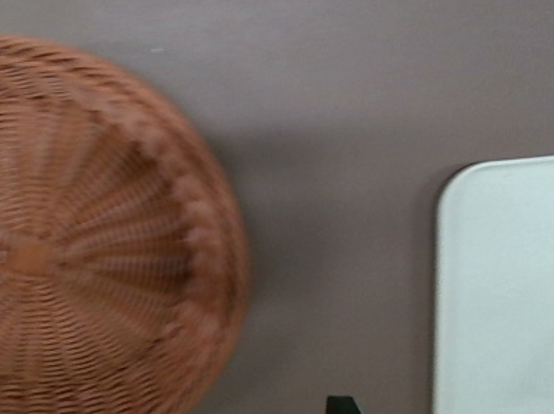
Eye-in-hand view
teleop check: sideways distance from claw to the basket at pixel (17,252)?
left 4.8 in
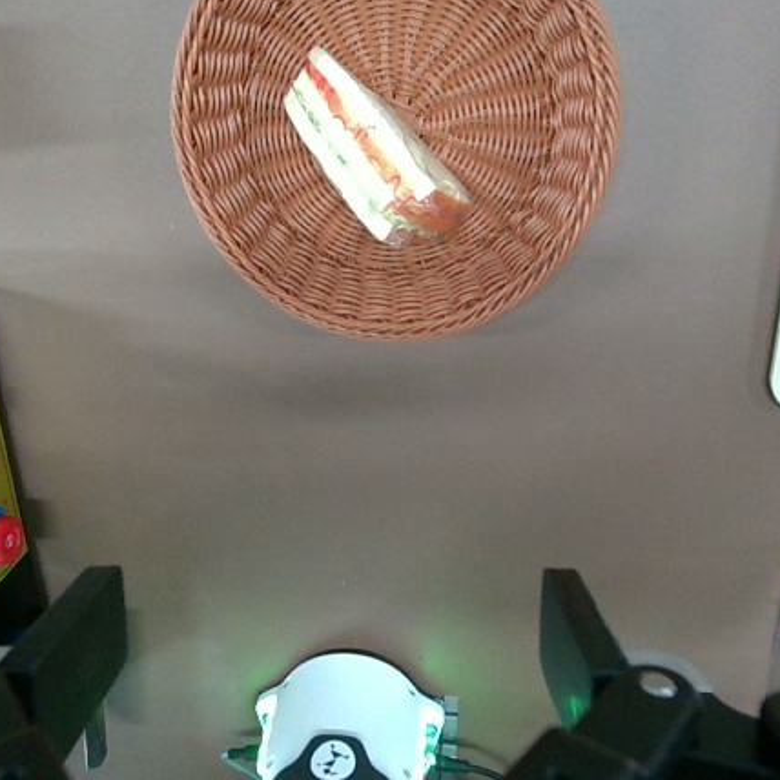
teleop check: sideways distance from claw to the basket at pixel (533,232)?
right 4.5 in
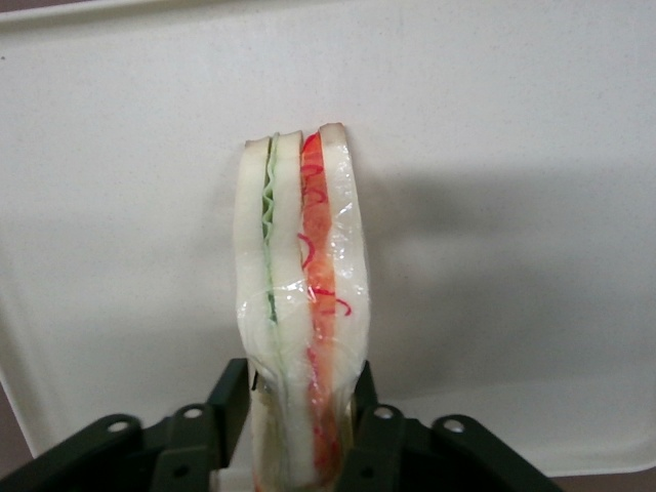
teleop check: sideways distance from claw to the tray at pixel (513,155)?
right 3.8 in
